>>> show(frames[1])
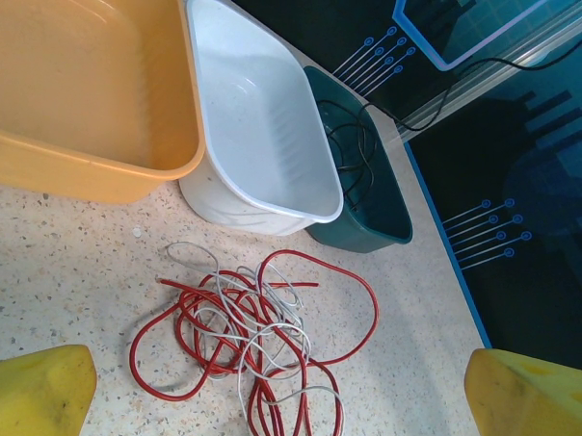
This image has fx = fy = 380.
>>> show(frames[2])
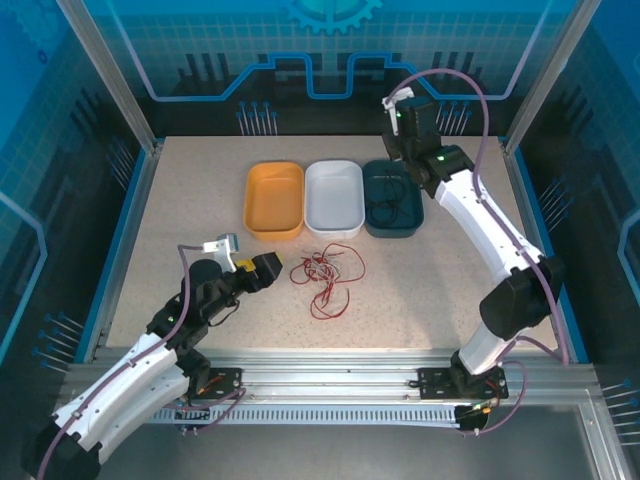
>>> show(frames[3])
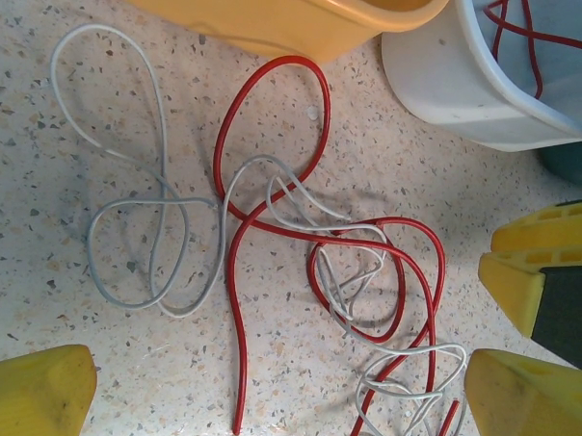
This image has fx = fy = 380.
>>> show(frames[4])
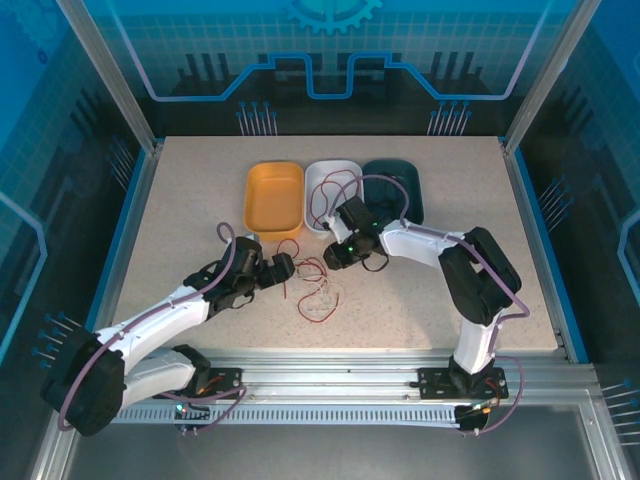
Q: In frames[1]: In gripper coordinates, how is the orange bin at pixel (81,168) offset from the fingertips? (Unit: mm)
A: 110 millimeters left, 9 millimeters up and 130 millimeters forward.
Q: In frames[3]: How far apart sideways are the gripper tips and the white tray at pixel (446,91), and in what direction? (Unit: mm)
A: Roughly 84 millimeters right for the white tray at pixel (446,91).
